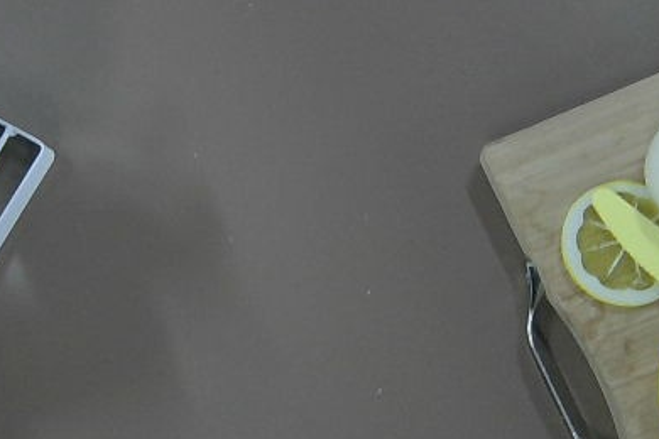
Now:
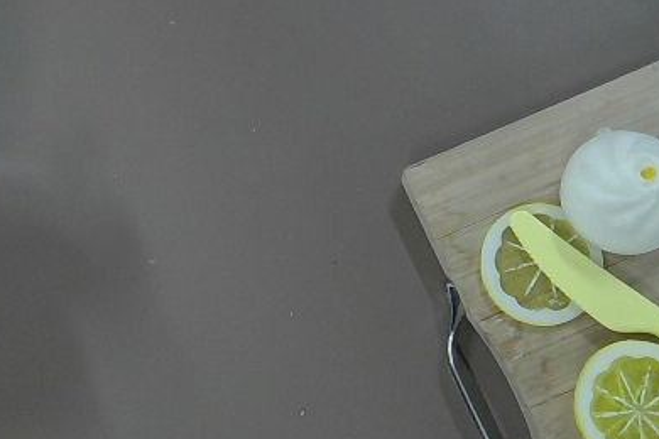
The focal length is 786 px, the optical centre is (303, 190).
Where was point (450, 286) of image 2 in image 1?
[529, 265]
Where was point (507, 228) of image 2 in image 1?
[589, 207]
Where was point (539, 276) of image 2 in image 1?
[623, 255]
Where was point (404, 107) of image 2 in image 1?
[482, 86]
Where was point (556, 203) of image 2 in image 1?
[640, 181]
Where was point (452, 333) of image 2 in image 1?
[531, 313]
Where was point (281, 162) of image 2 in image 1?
[357, 142]
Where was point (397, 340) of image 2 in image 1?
[475, 319]
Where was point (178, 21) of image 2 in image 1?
[255, 3]
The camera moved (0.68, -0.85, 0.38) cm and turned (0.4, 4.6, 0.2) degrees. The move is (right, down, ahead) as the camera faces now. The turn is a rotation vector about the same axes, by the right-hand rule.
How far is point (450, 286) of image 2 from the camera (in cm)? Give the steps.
Same point in image 1: (529, 265)
Lens distortion: small
Corrected for the turn = (529, 265) rotated by (-0.4, -4.6, -0.2) degrees = (462, 268)
Disparity in y = 268 - 286 = -18 px
Pixels from centre = 268 - 190 = 78 px
Depth = (focal length * move down - pixels from centre * move ahead) / disparity = (786 * (-0.85) - 78 * 0.38) / (-18) = (-668.1 - 29.64) / (-18) = -697.74 / (-18) = 38.8 cm
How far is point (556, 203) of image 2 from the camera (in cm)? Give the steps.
Same point in image 1: (640, 181)
Lens distortion: small
Corrected for the turn = (640, 181) rotated by (-0.4, -4.6, -0.2) degrees = (568, 186)
Disparity in y = 186 - 203 = -17 px
Pixels from centre = 186 - 190 = -4 px
Depth = (focal length * move down - pixels from centre * move ahead) / disparity = (786 * (-0.85) - (-4) * 0.38) / (-17) = (-668.1 - (-1.52)) / (-17) = -666.58 / (-17) = 39.2 cm
